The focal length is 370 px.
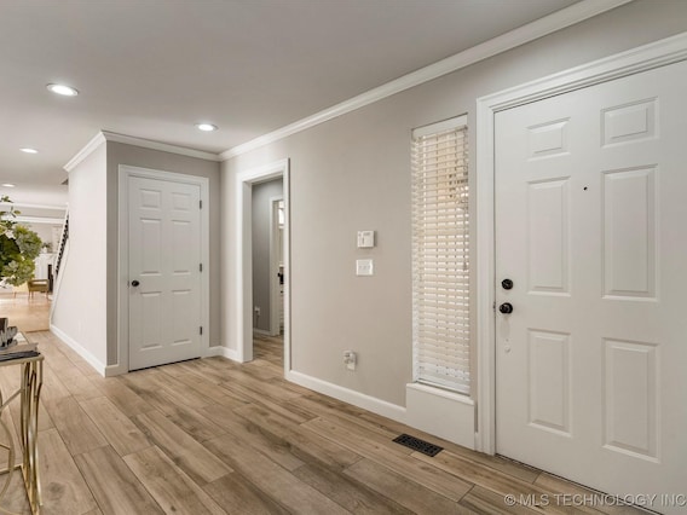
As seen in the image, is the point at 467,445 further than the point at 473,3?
Yes

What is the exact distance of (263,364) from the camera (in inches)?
167

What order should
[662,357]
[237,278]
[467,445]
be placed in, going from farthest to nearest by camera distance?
[237,278]
[467,445]
[662,357]

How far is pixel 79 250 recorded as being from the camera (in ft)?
15.1

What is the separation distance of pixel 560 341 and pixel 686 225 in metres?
0.78

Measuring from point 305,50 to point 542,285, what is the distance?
1.98m

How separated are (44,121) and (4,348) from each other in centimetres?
263

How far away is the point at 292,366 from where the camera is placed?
12.0ft

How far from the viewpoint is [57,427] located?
2623mm

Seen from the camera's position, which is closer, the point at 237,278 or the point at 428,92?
the point at 428,92

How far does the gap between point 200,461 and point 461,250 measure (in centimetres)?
206

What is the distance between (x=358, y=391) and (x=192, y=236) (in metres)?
2.70

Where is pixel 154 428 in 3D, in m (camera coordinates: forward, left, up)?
(2.62, 1.34, -1.21)

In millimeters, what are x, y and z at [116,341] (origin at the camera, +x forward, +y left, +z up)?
(3810, 2344, -868)

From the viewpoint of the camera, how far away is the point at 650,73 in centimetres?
175

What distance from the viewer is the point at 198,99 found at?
298cm

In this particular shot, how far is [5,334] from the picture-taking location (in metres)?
1.84

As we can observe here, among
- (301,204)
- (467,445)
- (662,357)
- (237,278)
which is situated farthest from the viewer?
(237,278)

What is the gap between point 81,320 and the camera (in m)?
4.51

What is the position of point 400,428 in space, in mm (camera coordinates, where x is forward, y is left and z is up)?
(2615, -402, -1200)

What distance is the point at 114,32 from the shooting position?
2070 millimetres

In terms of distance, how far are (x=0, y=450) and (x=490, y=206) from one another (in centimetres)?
341

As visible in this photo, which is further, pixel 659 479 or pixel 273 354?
pixel 273 354
